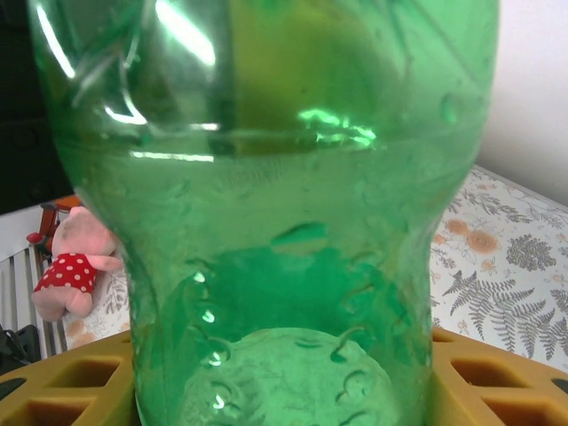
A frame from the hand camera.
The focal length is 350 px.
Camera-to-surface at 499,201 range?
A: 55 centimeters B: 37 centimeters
A: 55 centimeters
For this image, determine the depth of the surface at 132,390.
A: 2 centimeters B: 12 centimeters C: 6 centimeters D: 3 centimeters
C: 6 centimeters
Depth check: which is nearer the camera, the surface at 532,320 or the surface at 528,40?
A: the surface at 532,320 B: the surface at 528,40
A: the surface at 532,320
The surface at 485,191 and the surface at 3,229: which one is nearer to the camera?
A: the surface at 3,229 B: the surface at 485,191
B: the surface at 485,191
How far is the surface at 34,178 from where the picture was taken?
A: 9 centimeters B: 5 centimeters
A: 9 centimeters
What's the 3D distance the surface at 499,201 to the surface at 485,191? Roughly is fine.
3 centimeters.
